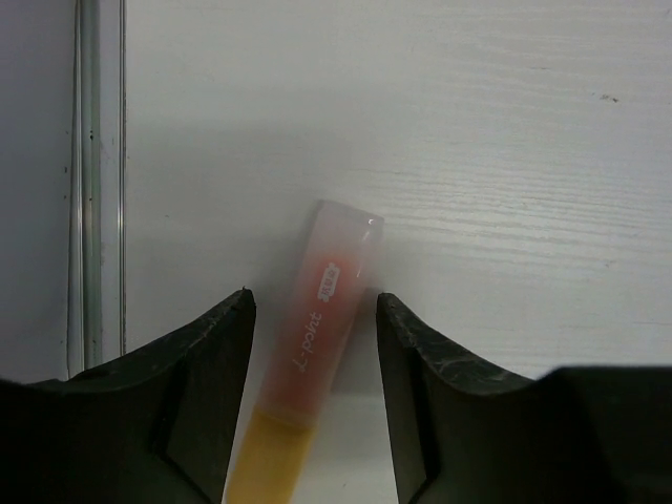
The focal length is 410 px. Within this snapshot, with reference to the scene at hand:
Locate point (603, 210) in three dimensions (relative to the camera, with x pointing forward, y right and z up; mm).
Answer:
(141, 95, 16)

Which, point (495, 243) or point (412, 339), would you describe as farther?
point (495, 243)

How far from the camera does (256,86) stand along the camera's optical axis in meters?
0.143

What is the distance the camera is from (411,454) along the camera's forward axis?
3.10 inches

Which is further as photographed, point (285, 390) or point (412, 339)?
point (285, 390)

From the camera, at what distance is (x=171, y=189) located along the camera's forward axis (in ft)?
0.488

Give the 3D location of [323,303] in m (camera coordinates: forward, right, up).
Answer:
(0.144, -0.001, -0.017)

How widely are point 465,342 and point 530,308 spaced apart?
2.6 cm

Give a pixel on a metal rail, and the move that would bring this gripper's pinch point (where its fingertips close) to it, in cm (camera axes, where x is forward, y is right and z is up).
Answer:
(89, 179), offset (0.3, -8.3, 4.5)

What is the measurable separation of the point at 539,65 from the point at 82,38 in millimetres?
161

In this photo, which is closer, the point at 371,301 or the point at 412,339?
the point at 412,339

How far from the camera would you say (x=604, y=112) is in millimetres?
137

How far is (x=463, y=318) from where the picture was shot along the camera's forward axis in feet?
0.485

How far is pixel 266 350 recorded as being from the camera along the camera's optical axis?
15.4 cm

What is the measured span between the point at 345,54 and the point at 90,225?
11.2cm

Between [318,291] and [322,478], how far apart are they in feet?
0.245

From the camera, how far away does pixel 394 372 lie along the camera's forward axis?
10.1 centimetres

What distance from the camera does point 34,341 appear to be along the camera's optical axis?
15.7 centimetres

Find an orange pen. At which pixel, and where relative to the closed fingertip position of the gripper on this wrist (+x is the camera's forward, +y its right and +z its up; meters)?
(318, 305), offset (-0.005, 0.002, 0.000)
